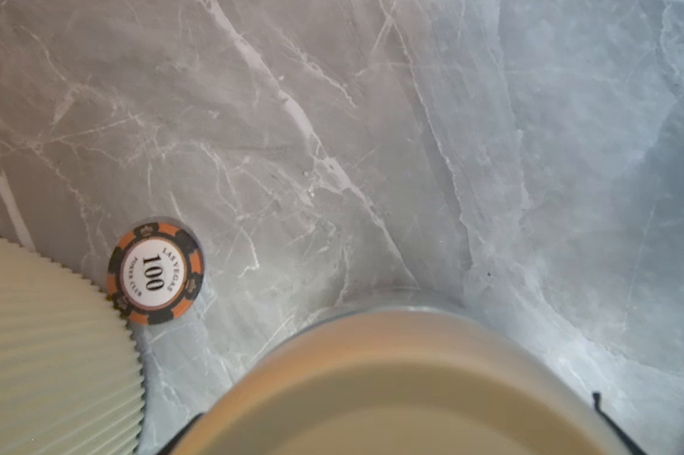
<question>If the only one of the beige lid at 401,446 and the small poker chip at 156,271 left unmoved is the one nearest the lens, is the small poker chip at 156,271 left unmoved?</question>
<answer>no</answer>
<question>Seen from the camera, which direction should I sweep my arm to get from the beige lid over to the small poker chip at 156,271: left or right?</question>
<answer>left</answer>
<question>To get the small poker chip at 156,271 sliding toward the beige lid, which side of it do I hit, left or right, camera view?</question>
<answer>left</answer>
